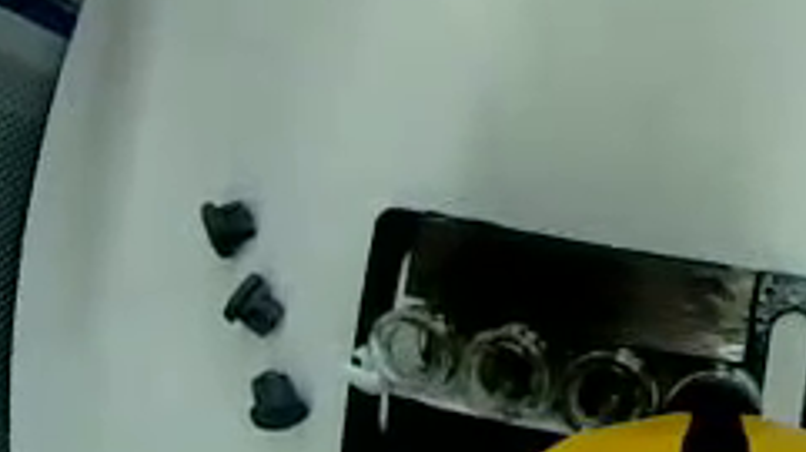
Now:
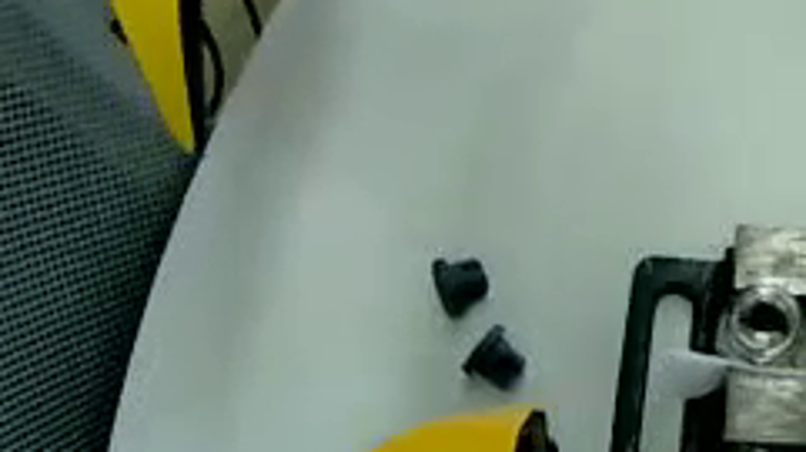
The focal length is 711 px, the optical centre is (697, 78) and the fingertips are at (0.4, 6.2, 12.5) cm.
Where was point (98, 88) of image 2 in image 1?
out of view
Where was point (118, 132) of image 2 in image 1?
[7, 86]
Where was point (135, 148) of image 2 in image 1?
[22, 94]
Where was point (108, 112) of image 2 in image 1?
out of view
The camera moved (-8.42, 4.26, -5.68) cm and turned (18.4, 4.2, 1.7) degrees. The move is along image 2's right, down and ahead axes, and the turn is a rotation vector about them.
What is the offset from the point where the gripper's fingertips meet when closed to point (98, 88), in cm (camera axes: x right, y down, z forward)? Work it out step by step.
Same point in image 1: out of view, so can't triangulate
Depth by eye ≈ 20.8 cm
Right of the camera ≈ -23.8 cm
Down from the camera ≈ 0.4 cm
From the fingertips = (right, down, depth) − fingertips = (-23.8, 0.4, 20.8) − (0.4, 6.2, 12.5) = (-24.2, -5.8, 8.3) cm
Would closing now pinch that exact spot? no
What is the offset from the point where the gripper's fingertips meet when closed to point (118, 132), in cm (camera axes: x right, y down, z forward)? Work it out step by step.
Same point in image 1: (7, 86)
Lens distortion: too large to triangulate
Depth by eye ≈ 21.7 cm
Right of the camera ≈ -23.5 cm
Down from the camera ≈ 2.2 cm
From the fingertips = (right, down, depth) − fingertips = (-23.5, 2.2, 21.7) − (0.4, 6.2, 12.5) = (-23.9, -4.0, 9.2) cm
Would closing now pinch that exact spot? no
